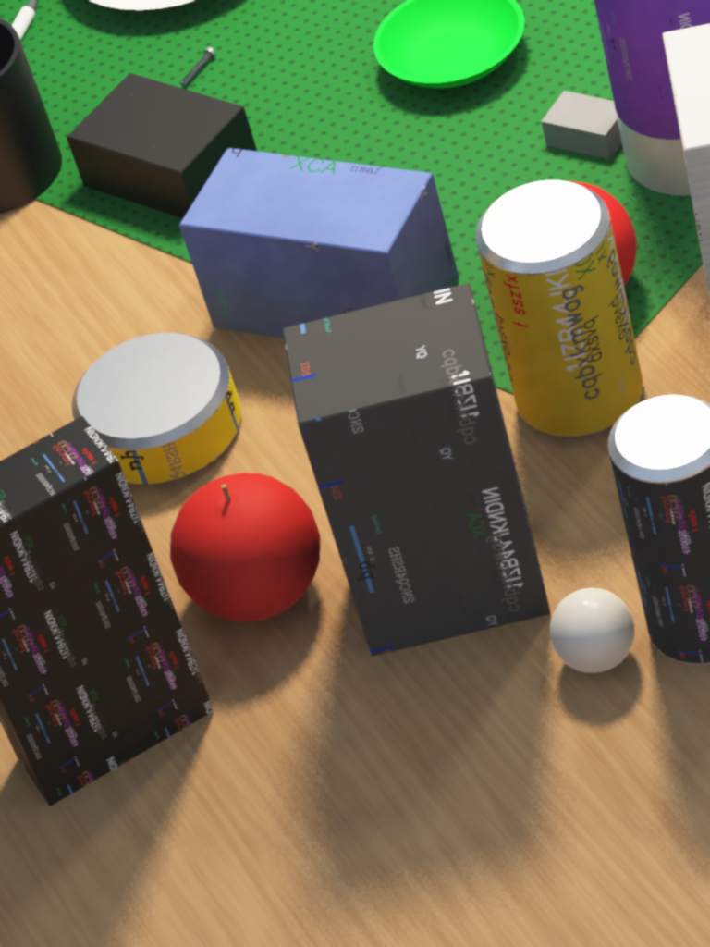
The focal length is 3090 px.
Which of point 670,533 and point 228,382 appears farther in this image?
point 228,382

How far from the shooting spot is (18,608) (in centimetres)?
138.8

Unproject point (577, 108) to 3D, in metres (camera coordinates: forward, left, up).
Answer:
(1.717, -0.123, 0.203)

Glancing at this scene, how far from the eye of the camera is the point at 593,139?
170.4cm

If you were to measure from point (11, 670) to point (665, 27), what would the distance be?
1.595 ft

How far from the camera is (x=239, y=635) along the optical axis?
1.524 m

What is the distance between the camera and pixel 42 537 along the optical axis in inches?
54.01

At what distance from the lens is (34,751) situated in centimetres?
144.6

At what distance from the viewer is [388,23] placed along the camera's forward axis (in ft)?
5.920

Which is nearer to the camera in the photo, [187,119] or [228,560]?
[228,560]

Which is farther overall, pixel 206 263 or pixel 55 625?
pixel 206 263

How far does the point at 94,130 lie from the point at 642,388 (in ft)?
1.235

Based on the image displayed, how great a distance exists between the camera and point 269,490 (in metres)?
1.498

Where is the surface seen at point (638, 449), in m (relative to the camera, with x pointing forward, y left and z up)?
(1.367, -0.125, 0.010)

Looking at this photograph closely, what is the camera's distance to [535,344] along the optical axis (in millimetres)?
1519

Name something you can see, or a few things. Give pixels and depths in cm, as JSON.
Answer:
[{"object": "bowl", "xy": [447, 40], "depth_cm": 180.6}, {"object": "can", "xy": [560, 307], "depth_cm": 149.8}]

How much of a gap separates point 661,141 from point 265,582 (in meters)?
0.351

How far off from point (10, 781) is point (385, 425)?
0.267m
